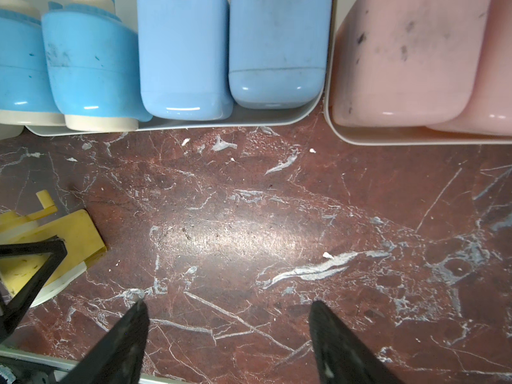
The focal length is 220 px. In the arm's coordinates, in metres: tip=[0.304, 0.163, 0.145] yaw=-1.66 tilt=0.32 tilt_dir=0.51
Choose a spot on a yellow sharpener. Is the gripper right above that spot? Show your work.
Yellow sharpener: at (18, 229)
Going straight down, the gripper lands at: (252, 214)
Gap right in the image: about -0.214 m
Gap up in the image: about -0.007 m
Image right, in the arm's axes = (cos(yaw), sin(yaw)) = (cos(-1.66), sin(-1.66)) = (-0.089, -0.996)
Image up, in the arm's axes = (-sin(yaw), cos(yaw)) = (0.996, -0.089)
Move = gap right * image right + gap up * image up = -0.214 * (-0.089, -0.996) + (-0.007) * (0.996, -0.089) = (0.012, 0.214) m
Goal = tip + move = (0.304, 0.163) + (0.012, 0.214) = (0.316, 0.377) m
Distance to move = sqrt(0.012^2 + 0.214^2) = 0.214 m
Lined up (within 0.02 m)? 0.214 >= 0.02, so no
